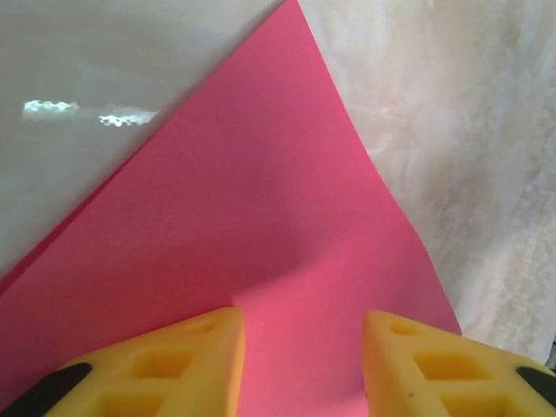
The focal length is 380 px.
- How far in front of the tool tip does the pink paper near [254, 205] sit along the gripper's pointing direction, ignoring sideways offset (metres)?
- 0.009 m
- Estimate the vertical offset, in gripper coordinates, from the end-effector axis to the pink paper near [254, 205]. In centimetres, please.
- 2.9 cm up
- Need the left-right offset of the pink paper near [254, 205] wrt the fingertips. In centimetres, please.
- 1.2 cm to the left
